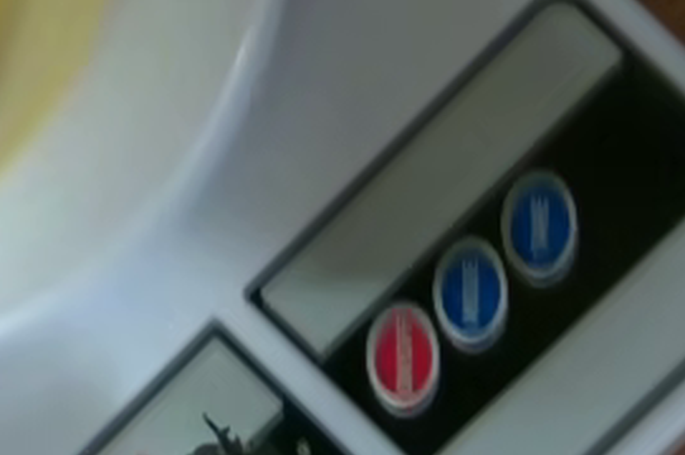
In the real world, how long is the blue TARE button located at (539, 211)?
1.7 cm

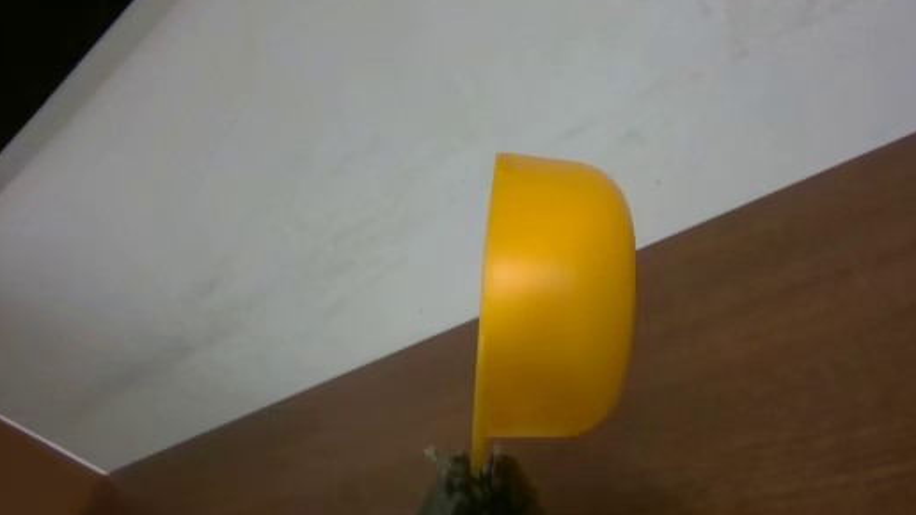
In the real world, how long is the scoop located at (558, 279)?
4.9 cm

